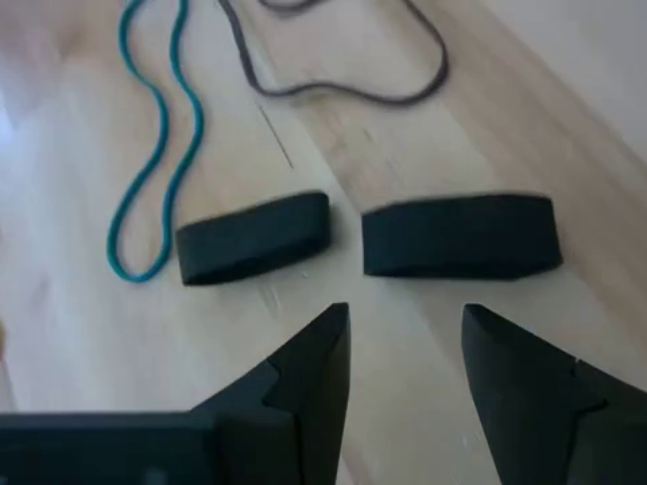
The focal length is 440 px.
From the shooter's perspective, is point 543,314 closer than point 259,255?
Yes

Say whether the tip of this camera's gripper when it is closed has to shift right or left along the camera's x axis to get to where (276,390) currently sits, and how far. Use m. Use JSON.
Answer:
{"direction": "left", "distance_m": 0.028}

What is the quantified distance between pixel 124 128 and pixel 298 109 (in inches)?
3.54

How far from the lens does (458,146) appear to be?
138mm

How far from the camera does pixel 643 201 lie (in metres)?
0.112

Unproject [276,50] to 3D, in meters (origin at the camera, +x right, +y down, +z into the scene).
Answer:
(-0.018, -0.077, 0.177)

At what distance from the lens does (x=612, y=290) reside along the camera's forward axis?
4.40 inches

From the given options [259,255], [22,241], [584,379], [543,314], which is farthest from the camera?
[22,241]

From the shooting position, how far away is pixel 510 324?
0.292 ft

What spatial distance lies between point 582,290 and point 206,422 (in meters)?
0.114

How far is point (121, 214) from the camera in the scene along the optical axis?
0.198m

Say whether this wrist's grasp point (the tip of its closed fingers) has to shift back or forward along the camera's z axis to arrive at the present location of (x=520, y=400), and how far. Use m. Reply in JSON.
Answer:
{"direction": "back", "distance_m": 0.037}

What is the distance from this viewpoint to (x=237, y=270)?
0.151 m

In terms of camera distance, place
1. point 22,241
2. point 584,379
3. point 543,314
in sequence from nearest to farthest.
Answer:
point 584,379
point 543,314
point 22,241

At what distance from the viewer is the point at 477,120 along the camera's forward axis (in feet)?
0.448

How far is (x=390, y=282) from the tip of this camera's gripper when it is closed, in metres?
0.033

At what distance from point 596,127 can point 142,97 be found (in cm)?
18.6

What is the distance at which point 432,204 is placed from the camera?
12.1cm

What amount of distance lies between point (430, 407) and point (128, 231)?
5.66 inches

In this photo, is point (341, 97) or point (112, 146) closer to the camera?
point (341, 97)

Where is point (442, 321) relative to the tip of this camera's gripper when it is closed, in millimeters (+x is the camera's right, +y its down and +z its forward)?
(15, 4, 23)

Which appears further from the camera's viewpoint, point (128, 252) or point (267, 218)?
point (128, 252)

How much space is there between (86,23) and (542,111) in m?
0.226

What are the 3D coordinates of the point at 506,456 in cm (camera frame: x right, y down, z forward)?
(3.4, 4.0, 7.8)

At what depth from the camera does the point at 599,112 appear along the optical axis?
12.1 cm

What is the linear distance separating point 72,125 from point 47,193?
0.114 ft

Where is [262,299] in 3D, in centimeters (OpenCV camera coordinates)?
(-2.2, 2.1, 16.0)
